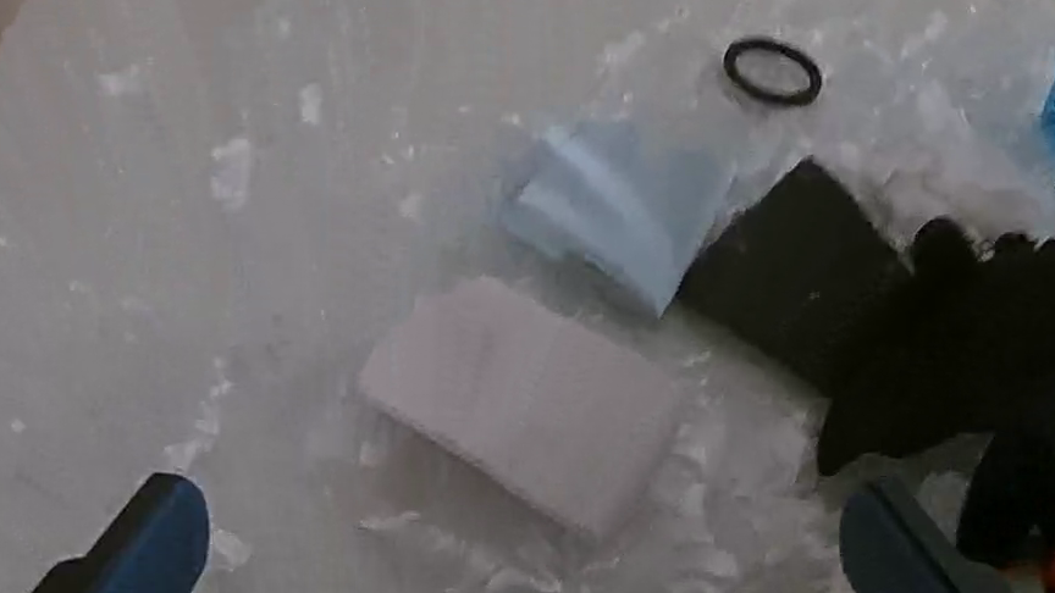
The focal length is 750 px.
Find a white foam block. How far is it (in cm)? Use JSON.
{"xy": [530, 397], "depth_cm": 23.7}
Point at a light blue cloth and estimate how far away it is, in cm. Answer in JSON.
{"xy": [605, 198], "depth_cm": 27.6}
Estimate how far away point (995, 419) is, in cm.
18.4
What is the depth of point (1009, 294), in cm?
20.7
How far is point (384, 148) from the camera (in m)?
0.298
